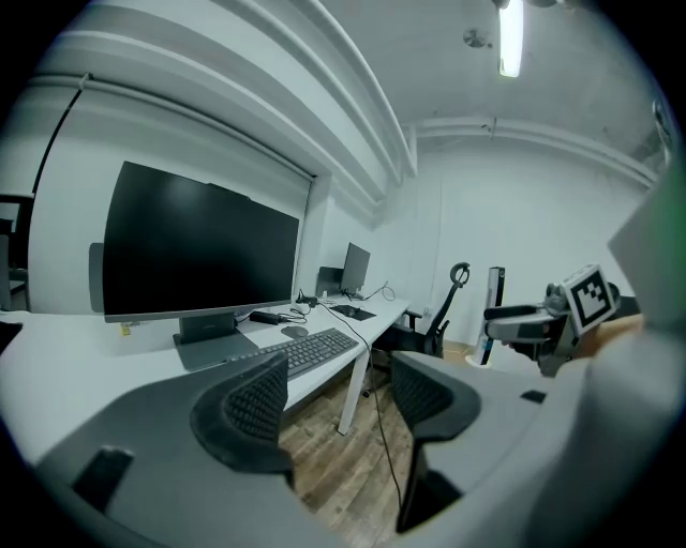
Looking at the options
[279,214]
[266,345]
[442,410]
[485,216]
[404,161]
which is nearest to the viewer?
[442,410]

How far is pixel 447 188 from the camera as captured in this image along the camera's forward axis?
1730mm

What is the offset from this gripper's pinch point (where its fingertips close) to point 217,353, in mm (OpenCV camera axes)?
(-350, 164, 237)

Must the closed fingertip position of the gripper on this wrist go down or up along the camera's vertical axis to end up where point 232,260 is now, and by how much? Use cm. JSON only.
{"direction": "up", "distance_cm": 9.0}

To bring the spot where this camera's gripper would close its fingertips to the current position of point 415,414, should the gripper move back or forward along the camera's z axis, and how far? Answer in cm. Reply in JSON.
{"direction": "back", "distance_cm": 4.8}

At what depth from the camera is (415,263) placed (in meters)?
1.915

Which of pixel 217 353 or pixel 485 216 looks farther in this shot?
pixel 485 216

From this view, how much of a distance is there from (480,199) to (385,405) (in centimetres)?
243.7

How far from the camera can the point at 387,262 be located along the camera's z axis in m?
2.091

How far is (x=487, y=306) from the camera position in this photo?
1.137 meters

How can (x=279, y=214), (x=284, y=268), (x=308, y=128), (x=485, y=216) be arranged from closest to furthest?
(x=279, y=214) → (x=284, y=268) → (x=308, y=128) → (x=485, y=216)

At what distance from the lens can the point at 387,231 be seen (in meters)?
2.103

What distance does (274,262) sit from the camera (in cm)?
52.4

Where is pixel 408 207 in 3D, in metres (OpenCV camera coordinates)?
(0.866, -0.887, 1.973)

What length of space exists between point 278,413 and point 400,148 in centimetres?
156.1

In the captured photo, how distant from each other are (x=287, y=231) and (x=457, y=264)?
1.148 meters

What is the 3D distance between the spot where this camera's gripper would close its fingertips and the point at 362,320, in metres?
0.830

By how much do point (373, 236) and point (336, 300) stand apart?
1239 millimetres

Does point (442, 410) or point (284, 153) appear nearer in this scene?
point (442, 410)

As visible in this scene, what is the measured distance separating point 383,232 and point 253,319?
1.919m

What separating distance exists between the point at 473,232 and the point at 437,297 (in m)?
0.881

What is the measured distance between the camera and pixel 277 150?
0.974m

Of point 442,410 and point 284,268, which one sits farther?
point 284,268

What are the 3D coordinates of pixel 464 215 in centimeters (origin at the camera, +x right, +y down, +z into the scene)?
(146.3, -70.5, 163.0)

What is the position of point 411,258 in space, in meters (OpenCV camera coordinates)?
(0.849, -0.193, 1.944)

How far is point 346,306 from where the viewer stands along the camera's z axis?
1135 mm

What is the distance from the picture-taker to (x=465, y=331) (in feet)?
5.119
